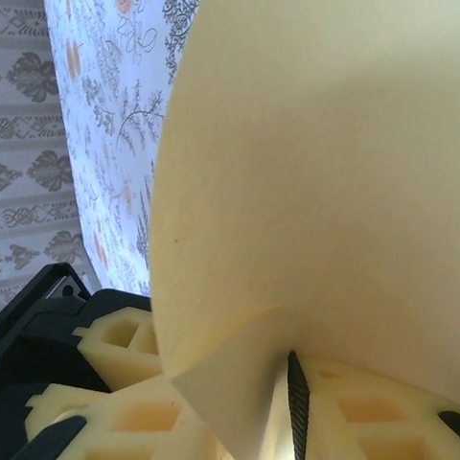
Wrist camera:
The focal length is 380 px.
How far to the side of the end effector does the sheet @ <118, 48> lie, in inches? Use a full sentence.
The TCP must translate sideways to align with the sheet @ <118, 48>, by 3.0 inches left.
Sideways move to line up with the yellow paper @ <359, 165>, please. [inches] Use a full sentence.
To be in line with the yellow paper, the fingertips should slide 0.6 inches right.
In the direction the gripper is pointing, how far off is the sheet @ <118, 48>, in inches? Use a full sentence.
The remaining forward travel before the fingers are even with the sheet @ <118, 48> is 6.3 inches.
